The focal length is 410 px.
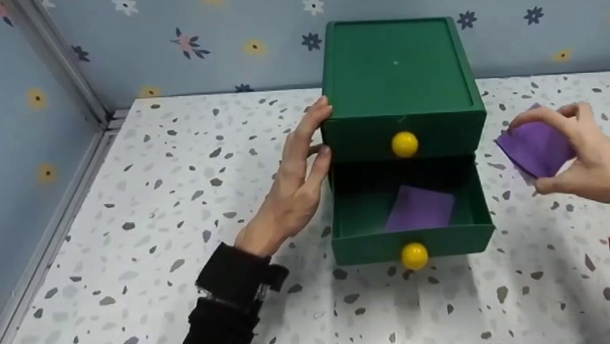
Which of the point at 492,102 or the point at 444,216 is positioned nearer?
the point at 444,216

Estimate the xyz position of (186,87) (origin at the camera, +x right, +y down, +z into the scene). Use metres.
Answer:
(-0.232, -0.170, 0.861)

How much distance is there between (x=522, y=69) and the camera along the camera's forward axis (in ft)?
2.521

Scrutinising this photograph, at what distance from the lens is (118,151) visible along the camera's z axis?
79.4cm

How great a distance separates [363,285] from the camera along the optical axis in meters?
0.553

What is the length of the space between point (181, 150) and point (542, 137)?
1.952 ft

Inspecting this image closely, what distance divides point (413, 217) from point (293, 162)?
0.167m

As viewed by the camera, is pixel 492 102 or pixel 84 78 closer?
pixel 492 102

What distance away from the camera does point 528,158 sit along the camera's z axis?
42.4 cm

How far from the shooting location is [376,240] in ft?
1.534

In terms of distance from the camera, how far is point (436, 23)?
1.771ft

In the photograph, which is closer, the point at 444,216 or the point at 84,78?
the point at 444,216

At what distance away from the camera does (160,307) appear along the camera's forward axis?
0.590 metres

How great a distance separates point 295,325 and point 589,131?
1.353 ft

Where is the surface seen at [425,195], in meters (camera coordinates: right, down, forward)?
(0.156, 0.032, 0.515)

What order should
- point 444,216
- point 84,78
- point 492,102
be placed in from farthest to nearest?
point 84,78 → point 492,102 → point 444,216

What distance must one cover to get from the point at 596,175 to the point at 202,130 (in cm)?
65.1

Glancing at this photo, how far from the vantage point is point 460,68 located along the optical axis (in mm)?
469

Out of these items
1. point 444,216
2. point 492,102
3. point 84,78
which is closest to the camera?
point 444,216

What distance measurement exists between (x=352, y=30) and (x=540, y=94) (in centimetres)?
44.1

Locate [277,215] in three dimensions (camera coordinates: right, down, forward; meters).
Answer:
(-0.028, 0.047, 0.464)

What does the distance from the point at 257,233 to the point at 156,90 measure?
1.717ft

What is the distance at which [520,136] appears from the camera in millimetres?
428
